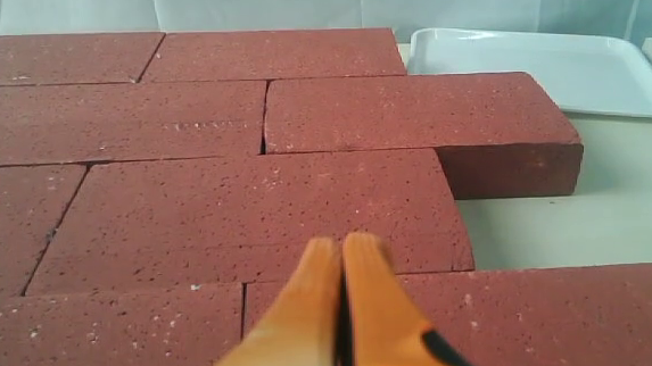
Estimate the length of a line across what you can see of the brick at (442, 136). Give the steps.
Physical span ≈ 23.0 cm
Opposite edges: (267, 142), (576, 133)
Span in the image = √((576 − 267)² + (142 − 133)²) = 309 px
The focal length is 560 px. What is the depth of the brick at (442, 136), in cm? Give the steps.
Depth = focal length × physical span ÷ span in the image = 560 × 23.0 ÷ 309 = 41.7 cm
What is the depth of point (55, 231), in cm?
33.0
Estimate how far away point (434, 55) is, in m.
0.661
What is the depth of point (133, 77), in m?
0.496
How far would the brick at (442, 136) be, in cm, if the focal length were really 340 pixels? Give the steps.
Depth = focal length × physical span ÷ span in the image = 340 × 23.0 ÷ 309 = 25.3 cm
